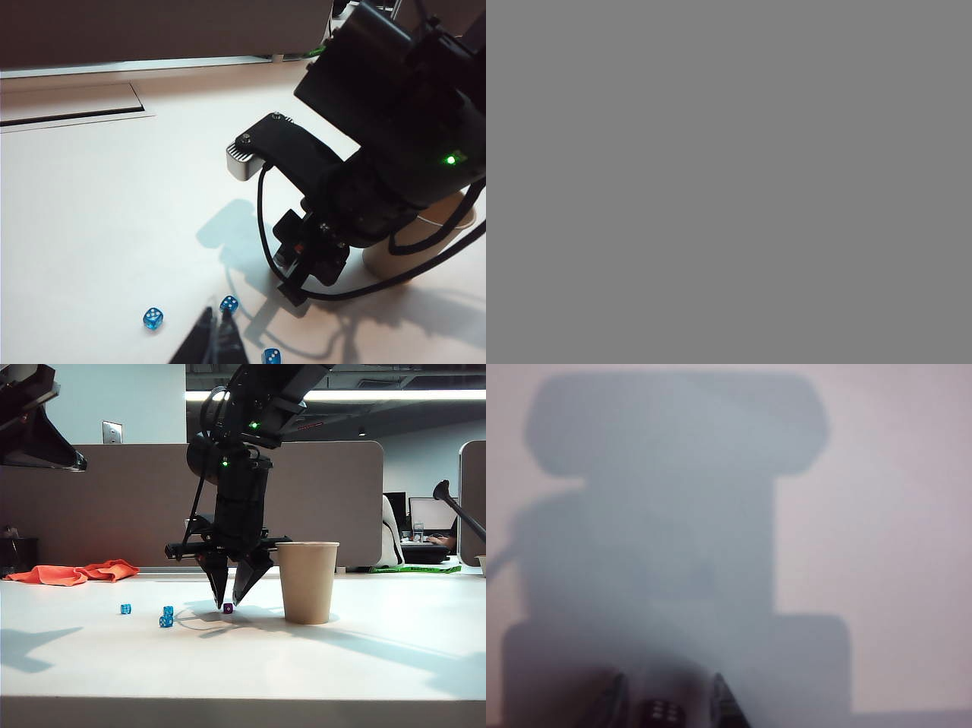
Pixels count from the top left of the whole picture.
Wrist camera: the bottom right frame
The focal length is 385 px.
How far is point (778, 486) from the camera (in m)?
0.109
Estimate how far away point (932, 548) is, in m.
0.111
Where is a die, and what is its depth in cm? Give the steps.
Position in the image: (663, 712)
Endpoints: (639, 713), (684, 713)
Span in the image = 684 − 639 = 45 px
True span ≈ 1.2 cm
Depth = focal length × true span / span in the image = 385 × 1.2 / 45 = 10.3 cm
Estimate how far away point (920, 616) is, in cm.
11.1
